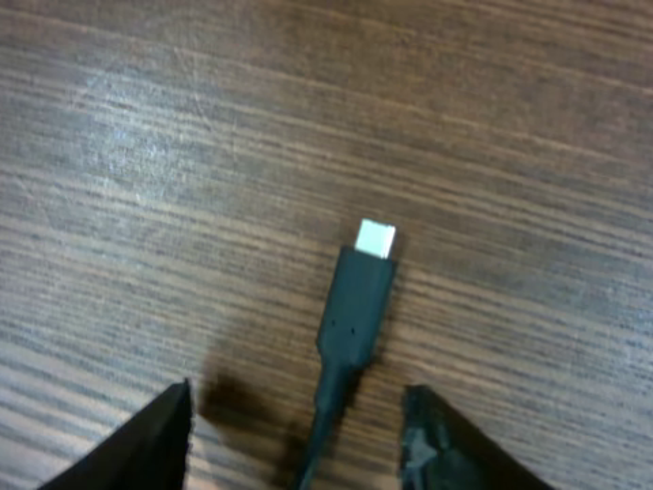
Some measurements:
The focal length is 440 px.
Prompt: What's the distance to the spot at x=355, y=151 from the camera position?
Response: about 95 mm

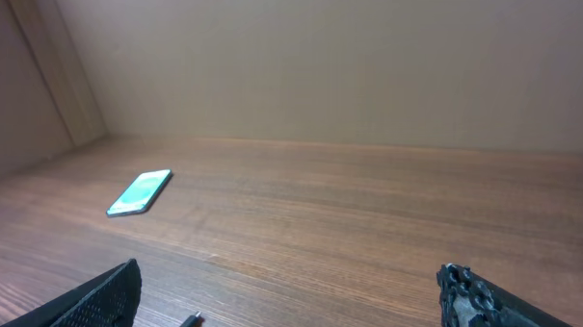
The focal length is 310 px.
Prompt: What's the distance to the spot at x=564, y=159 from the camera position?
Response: about 485 mm

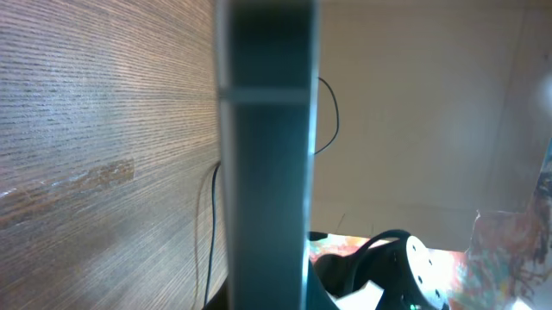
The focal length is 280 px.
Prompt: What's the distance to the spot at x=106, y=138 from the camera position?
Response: about 173 mm

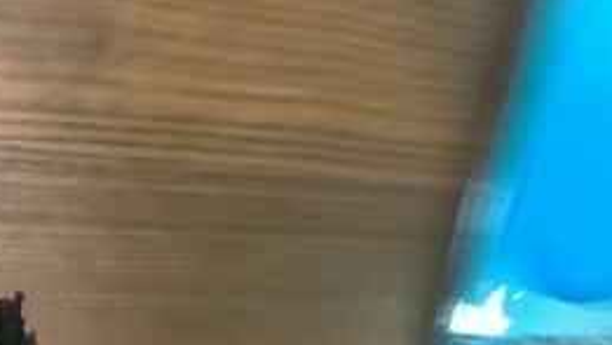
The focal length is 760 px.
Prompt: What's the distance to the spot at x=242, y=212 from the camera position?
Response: about 163 mm

